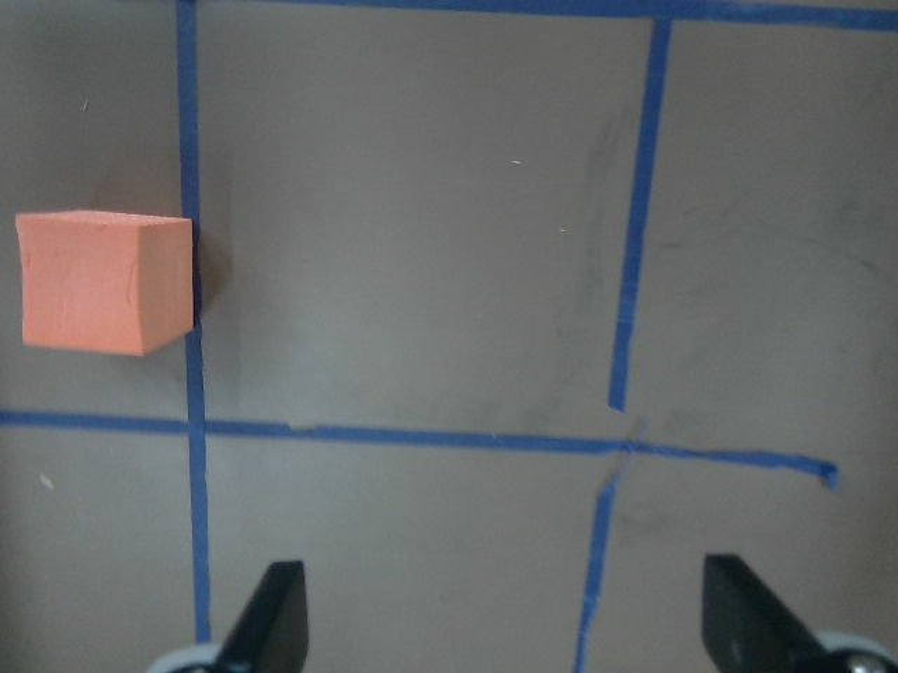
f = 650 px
To grasp the orange block at pixel [107, 276], the jaws have to slide left.
Along the camera's viewing axis, the orange block at pixel [107, 276] is 30.1 centimeters out.
Measured in the wrist cam image, the orange block at pixel [107, 276]'s vertical distance from the end effector's aim line is 7.1 centimeters up.
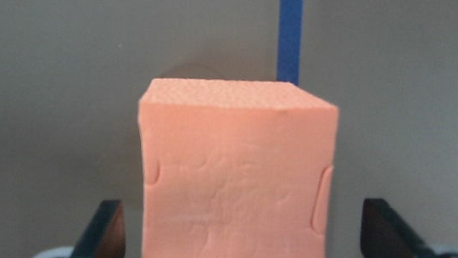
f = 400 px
Along the camera's viewing axis, the orange block at pixel [238, 153] is 11.0 centimeters out.
Measured in the wrist cam image, the orange block at pixel [238, 153]'s vertical distance from the end effector's aim line is 3.7 centimeters up.
